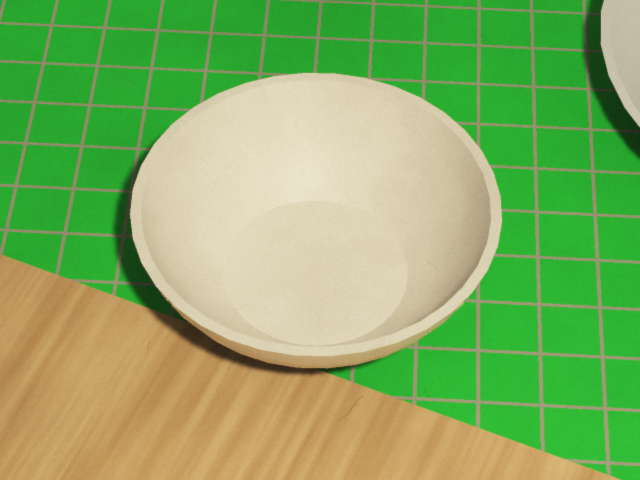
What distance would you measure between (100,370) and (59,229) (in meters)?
0.05

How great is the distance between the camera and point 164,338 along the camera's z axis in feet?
1.66

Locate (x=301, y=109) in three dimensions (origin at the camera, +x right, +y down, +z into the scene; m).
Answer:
(-0.006, -0.039, 0.529)

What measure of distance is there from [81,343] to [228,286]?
0.04 meters

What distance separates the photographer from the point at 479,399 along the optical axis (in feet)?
1.62

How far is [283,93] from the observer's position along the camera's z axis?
0.53m

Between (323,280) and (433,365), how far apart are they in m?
0.04

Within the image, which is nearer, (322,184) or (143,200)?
(143,200)

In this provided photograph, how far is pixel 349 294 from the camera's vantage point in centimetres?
51.1

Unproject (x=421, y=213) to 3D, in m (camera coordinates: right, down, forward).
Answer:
(0.030, -0.008, 0.522)

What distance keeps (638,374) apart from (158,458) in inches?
5.37

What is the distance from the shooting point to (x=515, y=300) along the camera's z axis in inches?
20.31

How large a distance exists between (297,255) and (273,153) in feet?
0.11

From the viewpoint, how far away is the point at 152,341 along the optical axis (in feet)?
1.66

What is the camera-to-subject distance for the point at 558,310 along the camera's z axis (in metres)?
0.51

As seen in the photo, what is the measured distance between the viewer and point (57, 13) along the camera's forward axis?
0.59 m

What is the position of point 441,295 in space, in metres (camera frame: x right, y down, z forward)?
(0.034, 0.016, 0.497)

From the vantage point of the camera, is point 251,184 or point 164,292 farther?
point 251,184

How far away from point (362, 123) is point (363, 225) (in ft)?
0.10

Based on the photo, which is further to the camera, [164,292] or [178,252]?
[178,252]

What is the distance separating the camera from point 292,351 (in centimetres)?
46.2
